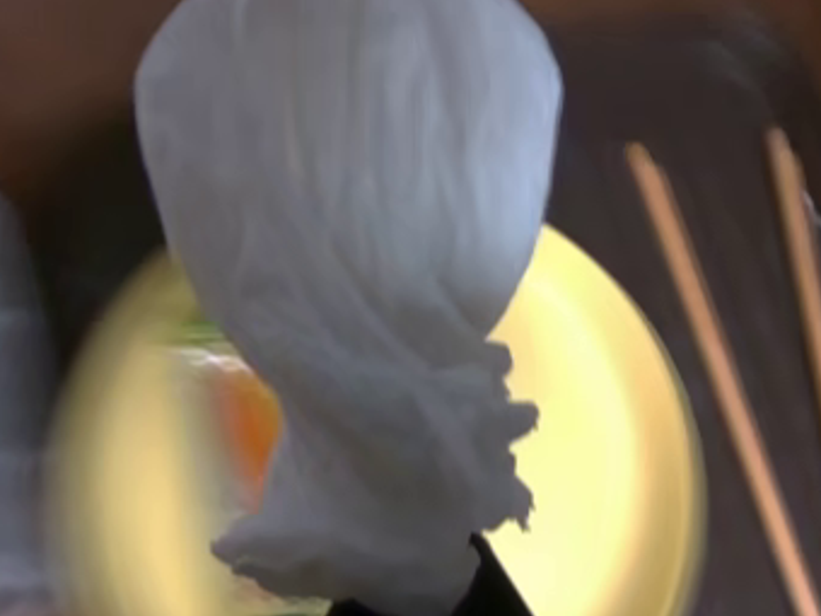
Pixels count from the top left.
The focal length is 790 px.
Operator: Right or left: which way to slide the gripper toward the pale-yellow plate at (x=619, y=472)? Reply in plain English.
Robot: Should be right.
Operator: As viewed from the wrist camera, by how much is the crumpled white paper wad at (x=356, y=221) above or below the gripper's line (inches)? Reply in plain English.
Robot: Jog 1.6 inches up.
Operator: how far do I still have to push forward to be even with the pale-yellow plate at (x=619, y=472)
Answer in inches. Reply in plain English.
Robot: Approximately 5.4 inches.
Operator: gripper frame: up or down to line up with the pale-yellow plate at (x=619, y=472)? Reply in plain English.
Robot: It's down.
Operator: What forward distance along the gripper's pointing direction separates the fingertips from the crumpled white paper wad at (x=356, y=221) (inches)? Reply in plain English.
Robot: 0.5 inches ahead.
